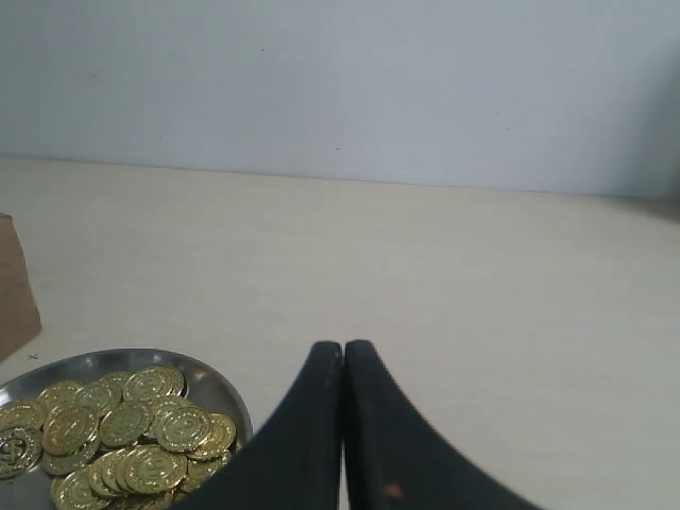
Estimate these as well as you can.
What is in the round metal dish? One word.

Coins

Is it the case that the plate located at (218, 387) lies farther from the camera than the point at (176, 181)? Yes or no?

No.

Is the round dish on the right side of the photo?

No, it's on the left.

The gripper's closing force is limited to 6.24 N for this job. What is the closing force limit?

6.24 N

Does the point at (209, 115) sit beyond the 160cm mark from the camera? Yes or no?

No.

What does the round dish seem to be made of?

It seems to be made of metal.

